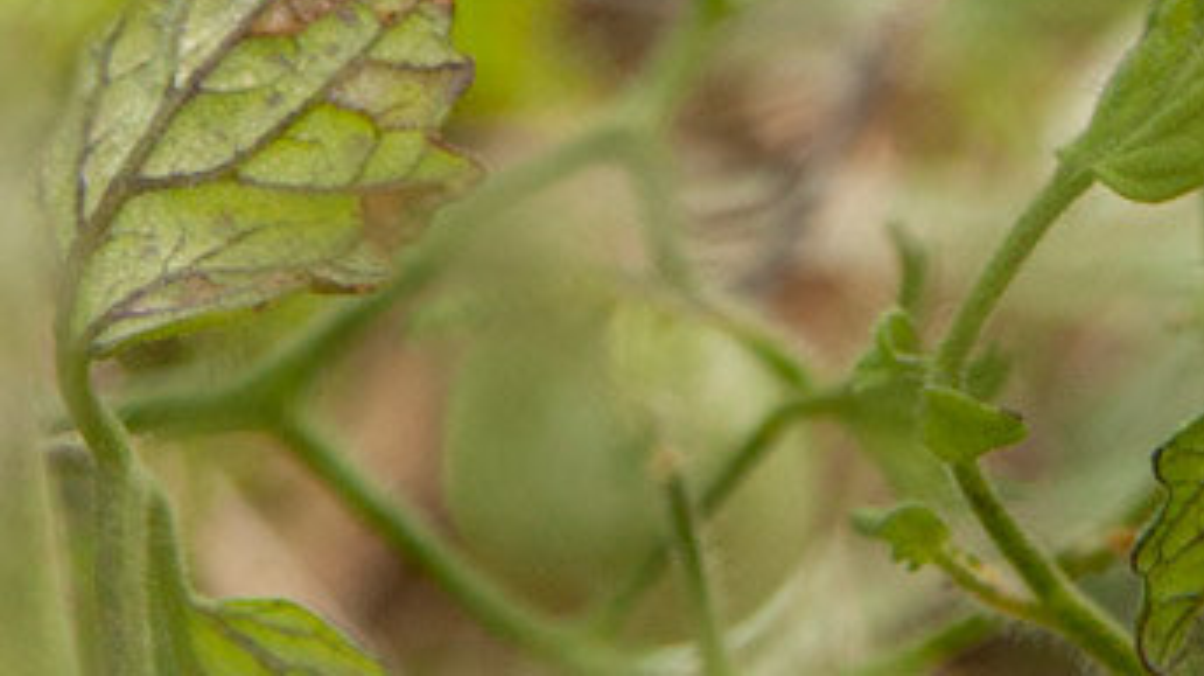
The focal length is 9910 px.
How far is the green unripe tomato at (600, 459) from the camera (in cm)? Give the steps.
Edge pixels: (439, 464), (808, 464)
Actual size ≈ 2.8 cm
Apparent size = 808 - 439 = 369 px
Depth = focal length × actual size / apparent size = 9910 × 2.8 / 369 = 75.2 cm
